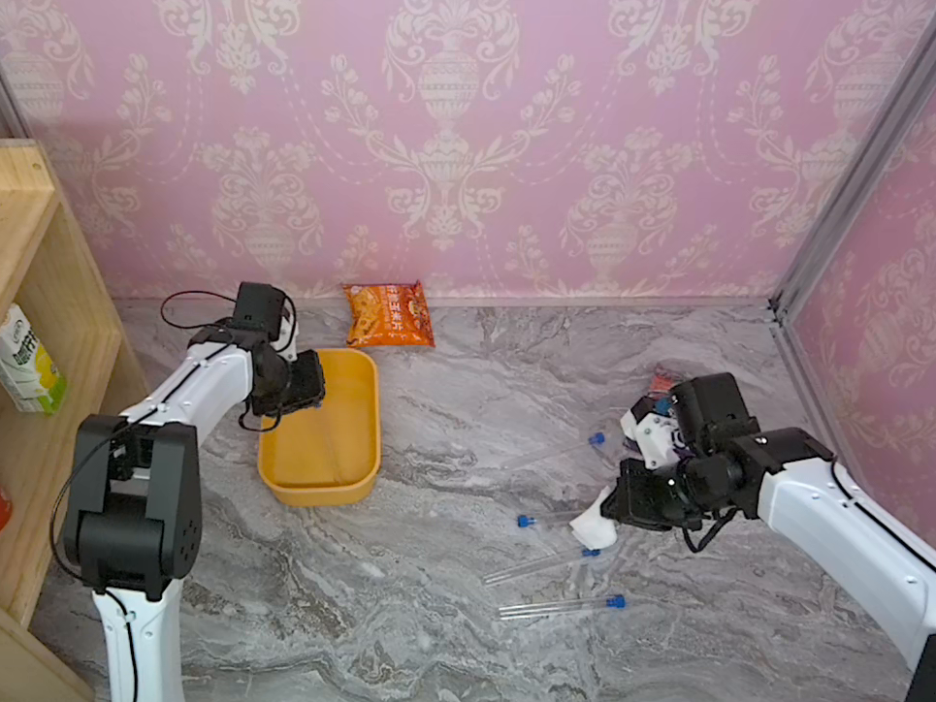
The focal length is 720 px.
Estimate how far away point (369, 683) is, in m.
0.842
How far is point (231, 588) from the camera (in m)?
0.919
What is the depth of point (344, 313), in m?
1.198
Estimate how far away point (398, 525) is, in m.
0.973
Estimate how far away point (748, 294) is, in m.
1.268
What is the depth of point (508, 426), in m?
1.075
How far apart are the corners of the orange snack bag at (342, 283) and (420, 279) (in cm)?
13.2
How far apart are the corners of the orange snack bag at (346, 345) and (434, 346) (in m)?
0.140
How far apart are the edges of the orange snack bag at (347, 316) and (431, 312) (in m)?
0.141
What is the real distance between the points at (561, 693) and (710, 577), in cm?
25.4
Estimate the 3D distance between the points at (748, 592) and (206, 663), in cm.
67.6
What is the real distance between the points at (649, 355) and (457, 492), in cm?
41.0
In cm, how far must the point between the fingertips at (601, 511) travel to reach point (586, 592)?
12.2
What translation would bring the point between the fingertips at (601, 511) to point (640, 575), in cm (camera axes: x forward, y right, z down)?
6.4, 6.8, 9.5
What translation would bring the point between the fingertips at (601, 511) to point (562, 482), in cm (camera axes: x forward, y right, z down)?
15.3, -1.4, -1.1
